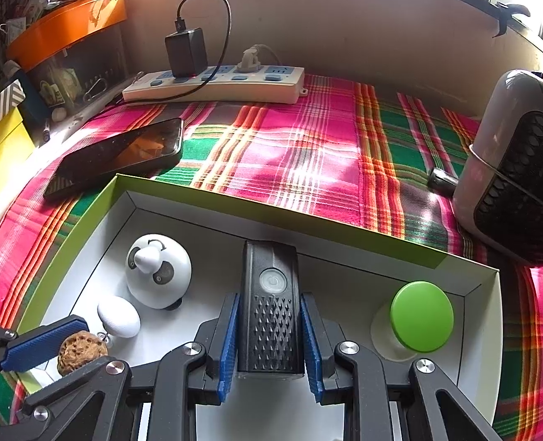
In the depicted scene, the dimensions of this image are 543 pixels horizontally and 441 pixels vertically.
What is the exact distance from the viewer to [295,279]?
11.4cm

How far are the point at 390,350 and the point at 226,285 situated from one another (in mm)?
93

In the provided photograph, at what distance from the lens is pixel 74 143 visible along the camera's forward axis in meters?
0.259

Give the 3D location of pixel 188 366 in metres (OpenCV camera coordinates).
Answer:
(-0.026, 0.045, 0.067)

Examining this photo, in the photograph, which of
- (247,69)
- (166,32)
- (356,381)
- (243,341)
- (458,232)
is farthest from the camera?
(166,32)

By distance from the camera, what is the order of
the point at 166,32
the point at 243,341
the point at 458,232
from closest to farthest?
the point at 243,341 → the point at 458,232 → the point at 166,32

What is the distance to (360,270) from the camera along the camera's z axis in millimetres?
138

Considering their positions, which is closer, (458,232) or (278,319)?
(278,319)

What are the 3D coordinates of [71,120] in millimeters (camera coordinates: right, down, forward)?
(-349, -184, 321)

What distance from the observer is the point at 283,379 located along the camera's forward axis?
10.2 centimetres

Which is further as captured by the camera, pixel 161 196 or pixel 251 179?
pixel 251 179

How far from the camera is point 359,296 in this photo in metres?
0.128

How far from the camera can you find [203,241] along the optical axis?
0.496 feet

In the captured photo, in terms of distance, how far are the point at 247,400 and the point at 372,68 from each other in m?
0.442

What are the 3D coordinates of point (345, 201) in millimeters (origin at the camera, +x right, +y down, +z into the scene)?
(52, -14, 173)

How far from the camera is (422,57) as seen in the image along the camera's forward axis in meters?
0.287

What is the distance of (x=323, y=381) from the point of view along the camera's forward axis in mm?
65

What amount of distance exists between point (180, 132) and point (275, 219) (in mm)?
151

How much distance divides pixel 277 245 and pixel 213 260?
4.2cm

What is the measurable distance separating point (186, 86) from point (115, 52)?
0.283m

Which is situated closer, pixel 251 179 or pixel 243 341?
pixel 243 341

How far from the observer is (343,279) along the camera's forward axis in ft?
0.441

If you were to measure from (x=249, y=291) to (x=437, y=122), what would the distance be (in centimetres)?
32.1
